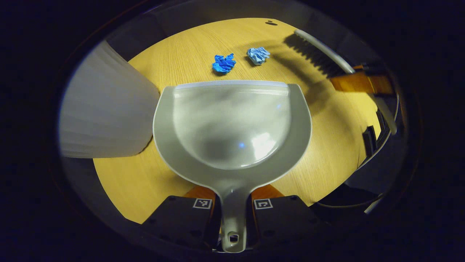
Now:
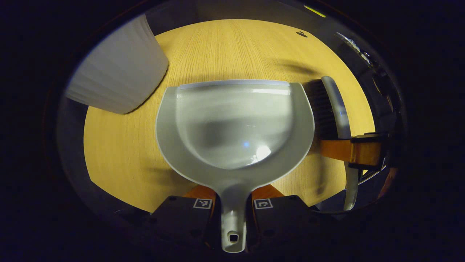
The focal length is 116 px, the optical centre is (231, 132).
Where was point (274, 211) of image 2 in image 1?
on the gripper
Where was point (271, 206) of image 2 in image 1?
on the gripper
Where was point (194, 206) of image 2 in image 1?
on the gripper
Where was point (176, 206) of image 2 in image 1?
on the gripper
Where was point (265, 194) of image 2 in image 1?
on the gripper
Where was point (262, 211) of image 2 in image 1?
on the gripper
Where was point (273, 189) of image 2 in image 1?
on the gripper
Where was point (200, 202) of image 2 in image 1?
on the gripper
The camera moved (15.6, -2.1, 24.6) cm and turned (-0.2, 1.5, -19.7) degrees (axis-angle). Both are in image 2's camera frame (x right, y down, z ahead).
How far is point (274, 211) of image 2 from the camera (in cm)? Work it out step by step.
Same point in image 1: it moves with the camera, so can't triangulate
Estimated depth: about 6.3 cm
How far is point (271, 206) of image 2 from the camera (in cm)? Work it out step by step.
Same point in image 1: it moves with the camera, so can't triangulate
Estimated depth: about 7.1 cm
